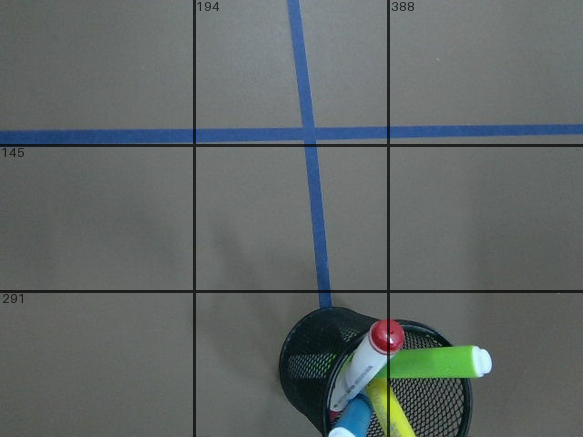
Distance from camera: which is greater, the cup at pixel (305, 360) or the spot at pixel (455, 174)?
spot at pixel (455, 174)
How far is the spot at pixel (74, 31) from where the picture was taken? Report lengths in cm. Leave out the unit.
28.3
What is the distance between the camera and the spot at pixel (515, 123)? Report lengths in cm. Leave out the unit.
38.6
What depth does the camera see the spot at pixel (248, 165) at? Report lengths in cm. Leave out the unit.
30.9
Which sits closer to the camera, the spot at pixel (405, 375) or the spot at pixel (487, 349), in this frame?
spot at pixel (405, 375)
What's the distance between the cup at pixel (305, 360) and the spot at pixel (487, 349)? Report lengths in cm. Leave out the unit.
18.1
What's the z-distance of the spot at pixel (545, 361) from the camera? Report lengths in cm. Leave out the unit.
37.3
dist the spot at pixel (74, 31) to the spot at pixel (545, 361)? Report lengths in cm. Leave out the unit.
46.0
